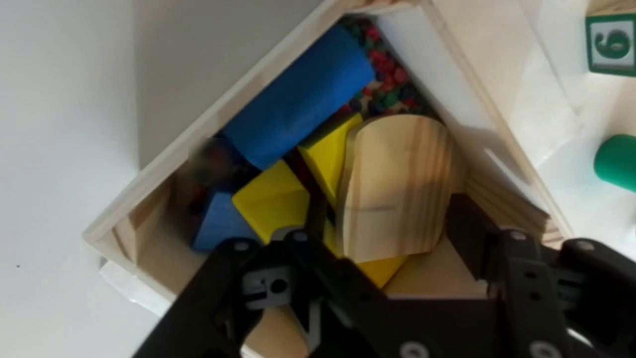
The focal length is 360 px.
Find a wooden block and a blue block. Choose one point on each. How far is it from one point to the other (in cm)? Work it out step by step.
Wooden block: pixel (397, 184), depth: about 16.7 cm
Blue block: pixel (221, 224), depth: about 15.8 cm
Difference in the image plane: about 8.0 cm
Depth difference = 16.7 - 15.8 = 0.9 cm
Straight-line distance = sqrt(difference in the image plane^2 + depth difference^2) = sqrt(8.0^2 + 0.9^2) = 8.1 cm
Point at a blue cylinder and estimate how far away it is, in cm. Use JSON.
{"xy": [300, 97], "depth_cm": 13.9}
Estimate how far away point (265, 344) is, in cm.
15.3
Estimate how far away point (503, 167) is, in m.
0.15
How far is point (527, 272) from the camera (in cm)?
9.6
